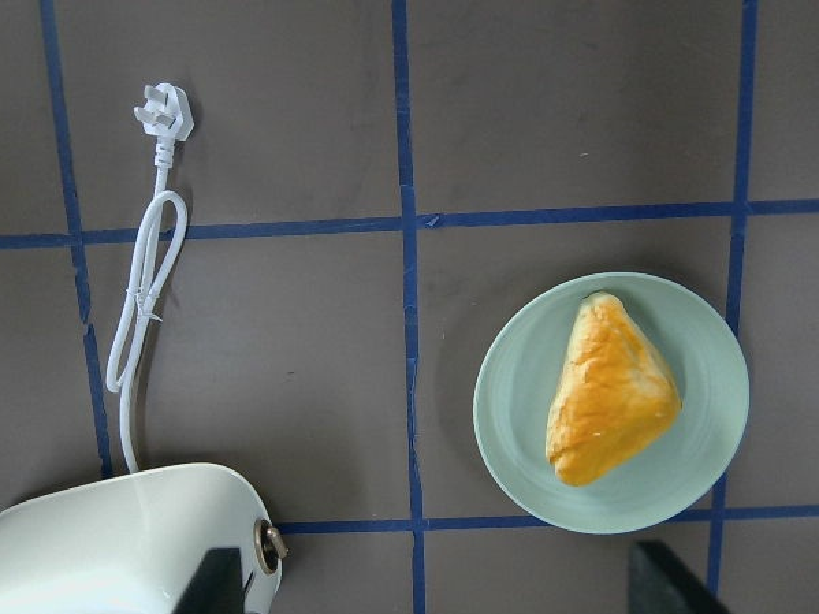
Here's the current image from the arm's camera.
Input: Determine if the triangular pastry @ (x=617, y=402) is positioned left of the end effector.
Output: no
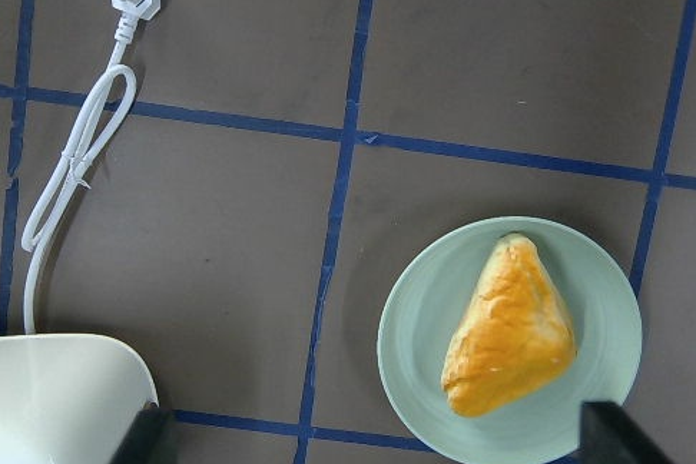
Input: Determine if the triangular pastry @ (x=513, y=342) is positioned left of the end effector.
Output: no
